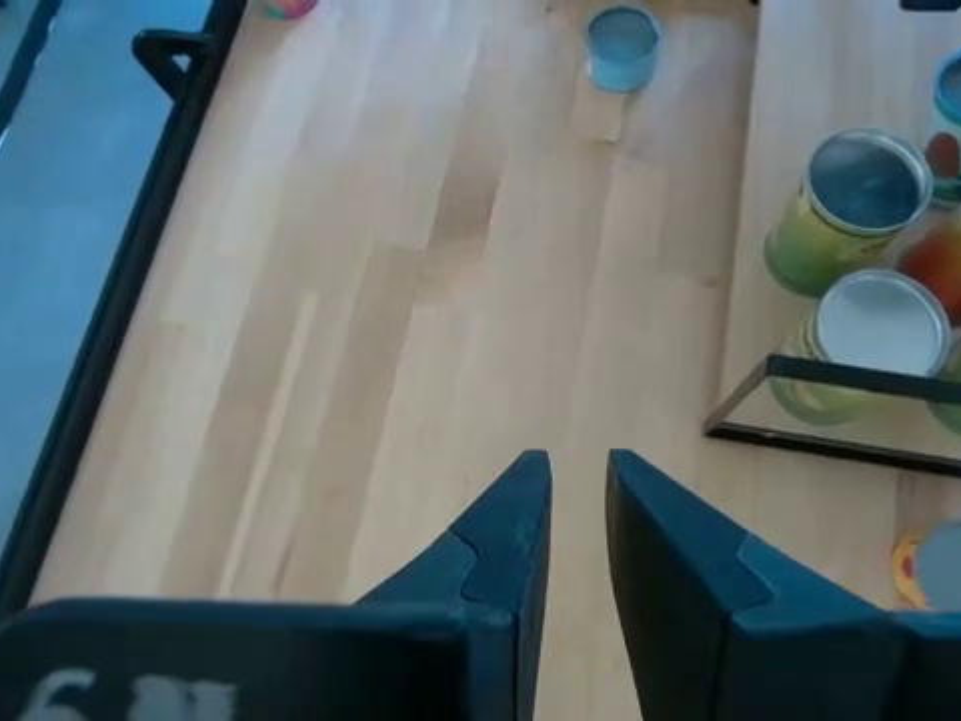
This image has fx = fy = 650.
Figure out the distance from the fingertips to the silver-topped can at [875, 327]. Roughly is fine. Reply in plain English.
The silver-topped can at [875, 327] is 306 mm away.
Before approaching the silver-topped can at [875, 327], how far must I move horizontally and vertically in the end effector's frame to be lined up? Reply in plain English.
Go 185 mm right and 44 mm down.
